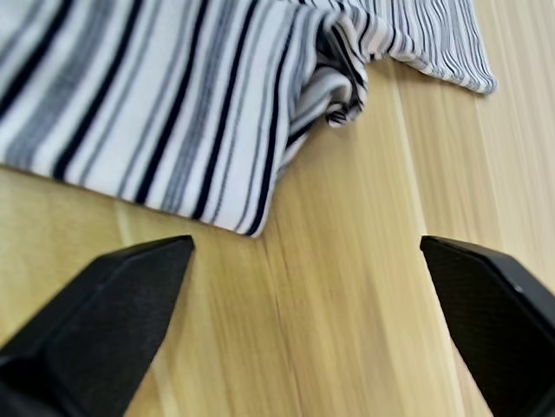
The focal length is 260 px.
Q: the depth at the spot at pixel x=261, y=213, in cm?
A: From where the picture was taken, the spot at pixel x=261, y=213 is about 11.4 cm away.
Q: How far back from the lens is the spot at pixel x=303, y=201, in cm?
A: In this image, the depth of the spot at pixel x=303, y=201 is roughly 13.5 cm.
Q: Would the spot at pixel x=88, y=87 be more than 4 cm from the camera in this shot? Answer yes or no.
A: Yes.
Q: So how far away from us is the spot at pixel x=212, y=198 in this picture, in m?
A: The spot at pixel x=212, y=198 has a depth from the camera of 0.105 m.
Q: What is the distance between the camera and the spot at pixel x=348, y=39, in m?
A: The spot at pixel x=348, y=39 appears at a camera distance of 0.112 m.
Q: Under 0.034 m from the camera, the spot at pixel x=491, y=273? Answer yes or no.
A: No.
